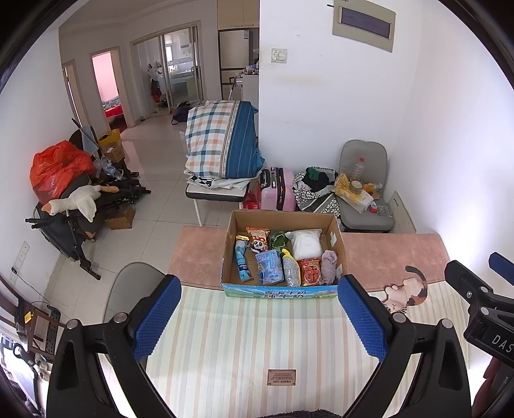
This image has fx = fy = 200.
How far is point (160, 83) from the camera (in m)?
3.374
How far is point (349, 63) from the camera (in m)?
0.771
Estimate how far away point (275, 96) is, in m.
1.006
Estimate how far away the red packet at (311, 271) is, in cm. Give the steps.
Physical size ≈ 5.8 cm
Opposite edges: (300, 273), (320, 271)
Size in the image = √((320 - 300)² + (273 - 271)²) = 20 px
Distance = focal length × physical size / size in the image = 200 × 5.8 / 20 = 58.0 cm
